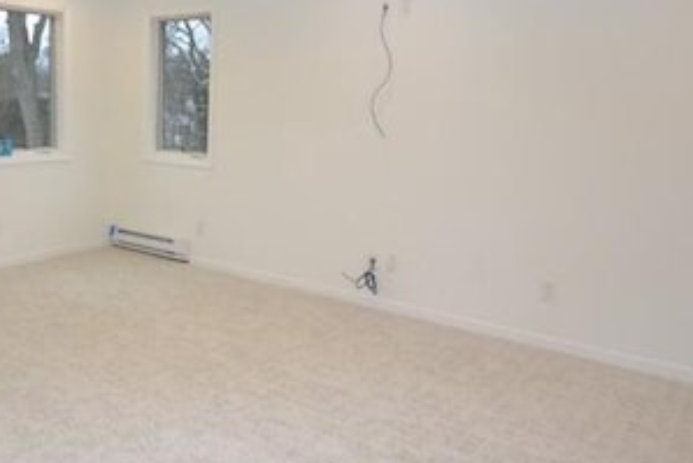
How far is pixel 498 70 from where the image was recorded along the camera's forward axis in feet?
14.0

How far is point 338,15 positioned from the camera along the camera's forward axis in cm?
469

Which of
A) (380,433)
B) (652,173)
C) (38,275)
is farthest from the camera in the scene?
(38,275)

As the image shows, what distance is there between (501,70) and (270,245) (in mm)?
2071

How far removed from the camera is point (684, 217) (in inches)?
156

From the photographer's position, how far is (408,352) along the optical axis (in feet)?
13.3

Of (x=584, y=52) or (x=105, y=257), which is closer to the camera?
(x=584, y=52)

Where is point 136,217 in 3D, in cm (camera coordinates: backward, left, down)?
(-582, 191, -12)

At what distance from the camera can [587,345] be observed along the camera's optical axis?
4267mm

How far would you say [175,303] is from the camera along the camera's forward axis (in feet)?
14.8

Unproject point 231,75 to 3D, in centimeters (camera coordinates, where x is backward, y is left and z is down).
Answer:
(-516, 92, -124)

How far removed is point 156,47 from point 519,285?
11.4 ft

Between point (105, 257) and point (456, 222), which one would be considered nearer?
point (456, 222)

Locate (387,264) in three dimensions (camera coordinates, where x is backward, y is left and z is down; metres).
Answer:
(-4.78, -0.23, 0.21)

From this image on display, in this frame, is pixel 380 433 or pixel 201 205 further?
pixel 201 205

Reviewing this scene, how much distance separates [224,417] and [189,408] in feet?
0.58

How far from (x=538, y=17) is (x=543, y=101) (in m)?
0.48

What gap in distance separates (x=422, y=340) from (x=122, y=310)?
189 centimetres

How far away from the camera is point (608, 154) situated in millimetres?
4068

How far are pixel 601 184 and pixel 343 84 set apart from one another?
67.3 inches

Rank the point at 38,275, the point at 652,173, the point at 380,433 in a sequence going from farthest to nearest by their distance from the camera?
the point at 38,275 > the point at 652,173 > the point at 380,433

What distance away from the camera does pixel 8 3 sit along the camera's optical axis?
4703 millimetres

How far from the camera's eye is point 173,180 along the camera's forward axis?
5.58m
